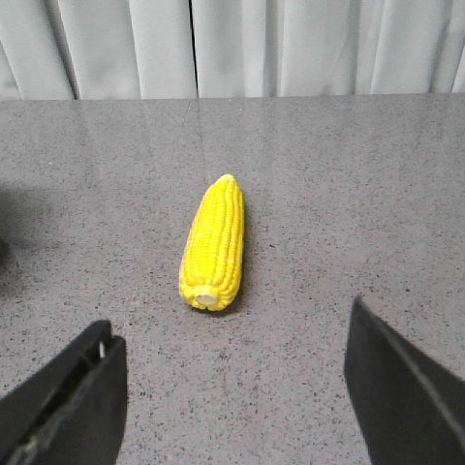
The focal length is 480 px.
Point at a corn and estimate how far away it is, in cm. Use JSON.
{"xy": [210, 270], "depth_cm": 37.7}
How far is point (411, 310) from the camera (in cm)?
39.3
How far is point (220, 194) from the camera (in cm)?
47.0
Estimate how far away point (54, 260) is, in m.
0.46
